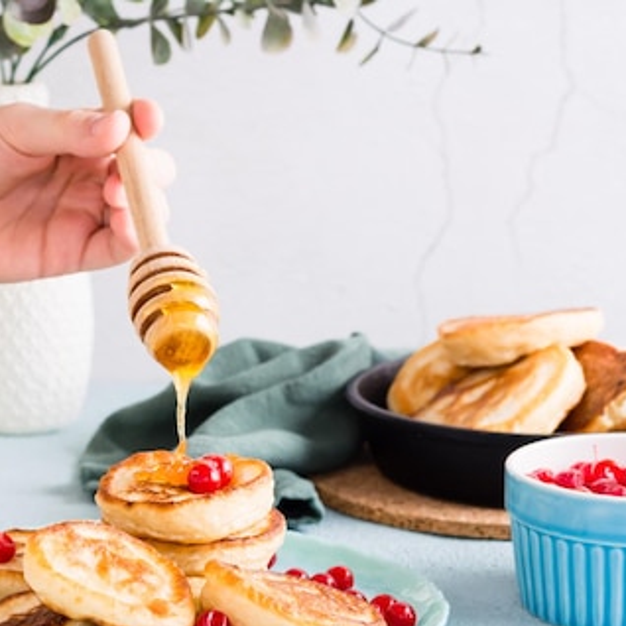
> What is the true length of the wooden honey dipper, not its size in pixels? No need to be exact.
~16 centimeters.
> farther from camera: the small pancake at pixel 294,615 or the white ribbed vase at pixel 22,337?
The white ribbed vase.
